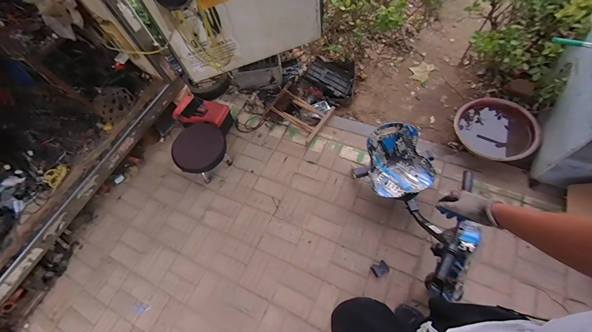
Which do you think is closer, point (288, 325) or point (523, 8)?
point (288, 325)

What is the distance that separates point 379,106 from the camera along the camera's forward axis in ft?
5.746

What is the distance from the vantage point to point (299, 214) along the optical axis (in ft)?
4.902

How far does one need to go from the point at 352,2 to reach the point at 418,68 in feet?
2.073

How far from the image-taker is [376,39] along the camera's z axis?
1.889 m

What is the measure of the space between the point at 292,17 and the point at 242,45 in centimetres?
31.6

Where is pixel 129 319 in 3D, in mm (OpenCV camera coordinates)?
(-835, 771, 1352)

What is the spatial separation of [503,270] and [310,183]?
1.002 meters

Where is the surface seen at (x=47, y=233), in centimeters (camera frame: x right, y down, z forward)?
(-124.9, 34.0, 135.3)

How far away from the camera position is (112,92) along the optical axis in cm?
149.4

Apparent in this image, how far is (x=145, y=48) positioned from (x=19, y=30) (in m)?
0.517

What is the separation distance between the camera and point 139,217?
5.275 ft

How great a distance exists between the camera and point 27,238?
130.9 cm

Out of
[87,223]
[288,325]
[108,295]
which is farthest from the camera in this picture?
[87,223]

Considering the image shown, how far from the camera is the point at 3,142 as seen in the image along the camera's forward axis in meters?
1.560

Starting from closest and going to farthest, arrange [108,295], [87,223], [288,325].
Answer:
[288,325]
[108,295]
[87,223]

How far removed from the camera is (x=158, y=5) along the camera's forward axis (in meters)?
1.158

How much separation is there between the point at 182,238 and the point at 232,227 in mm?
293

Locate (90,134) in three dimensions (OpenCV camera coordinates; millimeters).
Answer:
(-1163, -178, 1523)

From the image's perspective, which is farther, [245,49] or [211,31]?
[245,49]

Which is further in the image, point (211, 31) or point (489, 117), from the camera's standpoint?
point (489, 117)

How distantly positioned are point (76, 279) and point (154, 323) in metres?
0.538

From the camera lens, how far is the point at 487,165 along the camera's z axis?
1.437 meters
